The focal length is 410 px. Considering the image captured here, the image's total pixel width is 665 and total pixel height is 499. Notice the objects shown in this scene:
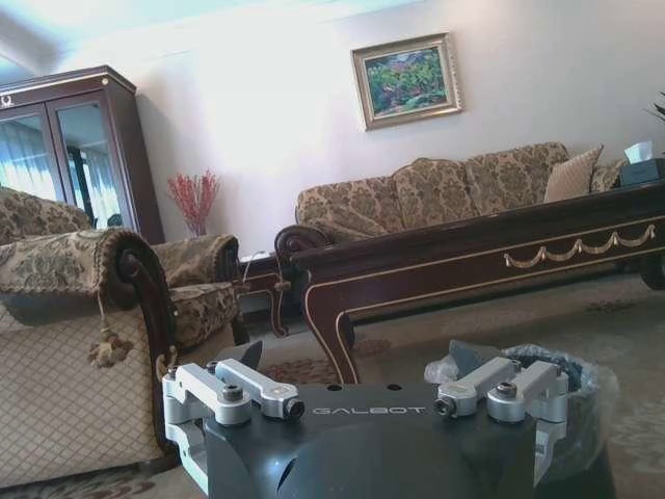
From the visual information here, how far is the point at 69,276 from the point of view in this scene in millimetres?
915

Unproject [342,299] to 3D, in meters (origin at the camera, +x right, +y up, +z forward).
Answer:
(0.024, -0.130, 1.214)

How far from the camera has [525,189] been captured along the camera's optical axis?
9.611ft

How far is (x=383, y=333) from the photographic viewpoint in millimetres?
2138

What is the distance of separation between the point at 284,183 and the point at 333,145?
1.645 feet

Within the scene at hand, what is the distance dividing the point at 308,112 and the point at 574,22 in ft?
7.352

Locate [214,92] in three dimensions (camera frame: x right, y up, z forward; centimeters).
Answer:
(-97.0, 133.0, 330.9)

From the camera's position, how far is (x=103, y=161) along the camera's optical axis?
2.970 meters

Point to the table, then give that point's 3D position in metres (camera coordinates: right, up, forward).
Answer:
[468,260], at (0.394, -0.014, 1.204)

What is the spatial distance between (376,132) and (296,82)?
0.762 metres

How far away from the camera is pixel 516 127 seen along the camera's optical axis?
327.0 centimetres

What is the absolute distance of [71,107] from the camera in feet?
9.572

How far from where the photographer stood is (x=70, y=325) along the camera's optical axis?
103.5 centimetres

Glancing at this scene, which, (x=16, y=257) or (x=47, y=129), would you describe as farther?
(x=47, y=129)

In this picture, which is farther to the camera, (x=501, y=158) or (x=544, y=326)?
(x=501, y=158)

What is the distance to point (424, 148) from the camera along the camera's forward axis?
3.294 metres

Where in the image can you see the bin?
[587, 390]

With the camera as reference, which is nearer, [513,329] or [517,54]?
[513,329]

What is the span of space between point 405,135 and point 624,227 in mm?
2295
